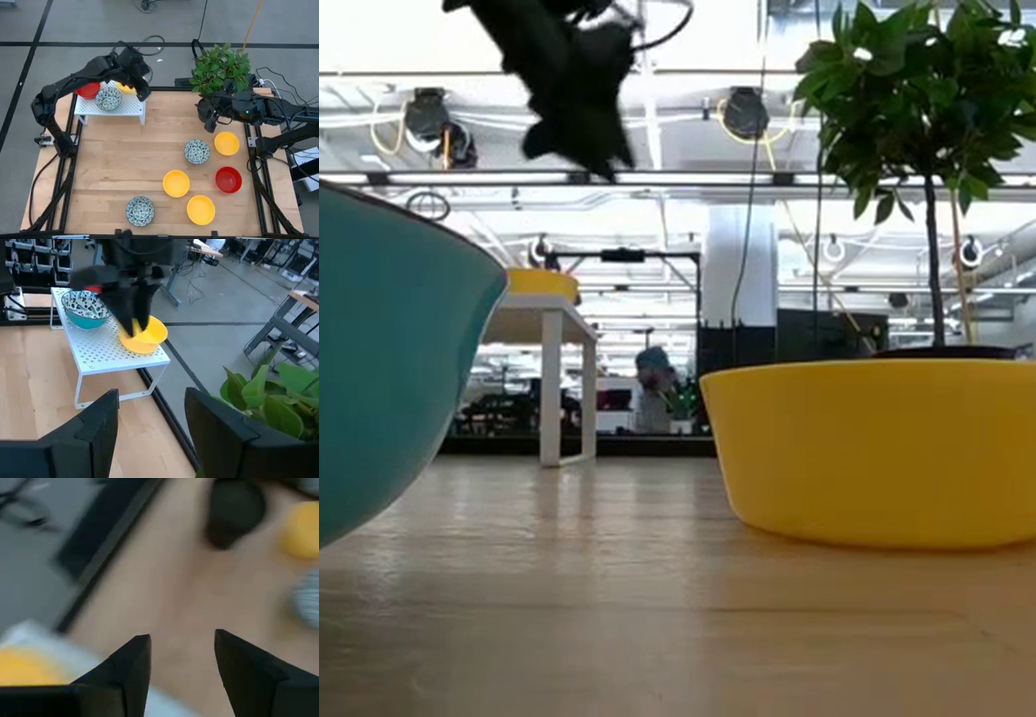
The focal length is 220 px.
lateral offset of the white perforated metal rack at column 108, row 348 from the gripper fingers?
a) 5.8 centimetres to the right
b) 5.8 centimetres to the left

b)

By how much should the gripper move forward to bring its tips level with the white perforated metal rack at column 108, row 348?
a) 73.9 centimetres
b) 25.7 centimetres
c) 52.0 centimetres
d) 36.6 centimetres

d)

